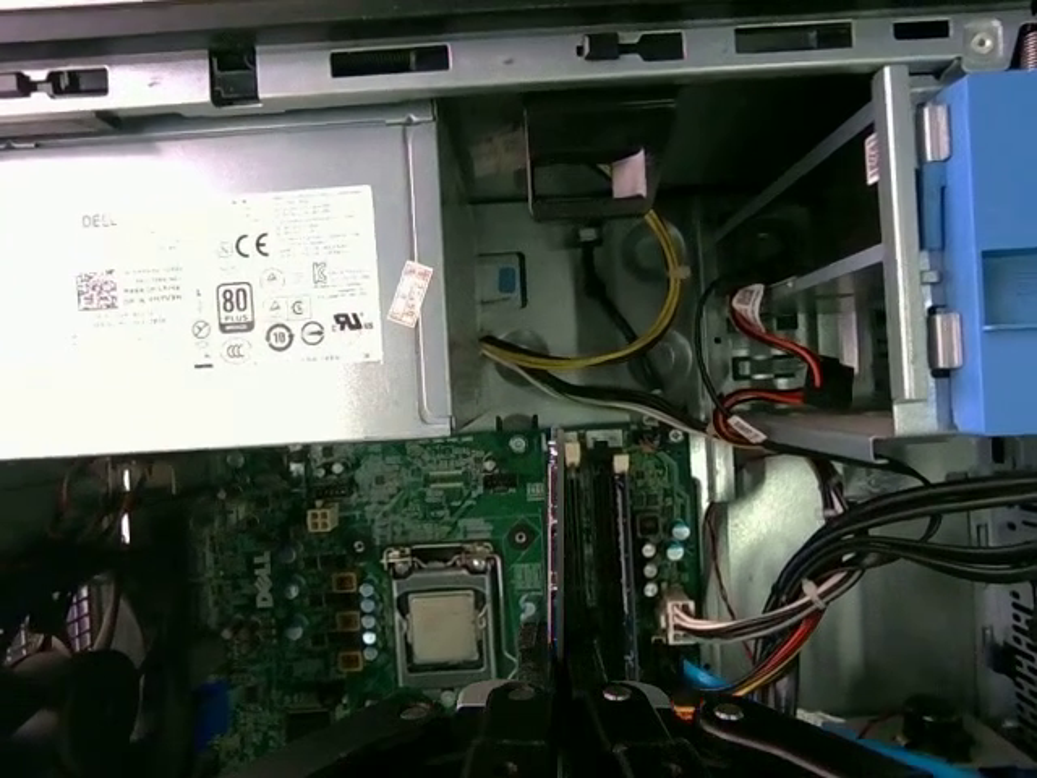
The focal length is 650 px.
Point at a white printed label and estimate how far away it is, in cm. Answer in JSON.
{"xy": [405, 312], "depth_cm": 15.5}
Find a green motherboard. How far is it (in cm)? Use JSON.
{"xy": [365, 571], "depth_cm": 29.6}
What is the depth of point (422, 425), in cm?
15.5
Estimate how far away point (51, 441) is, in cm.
15.6
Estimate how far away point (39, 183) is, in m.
0.15
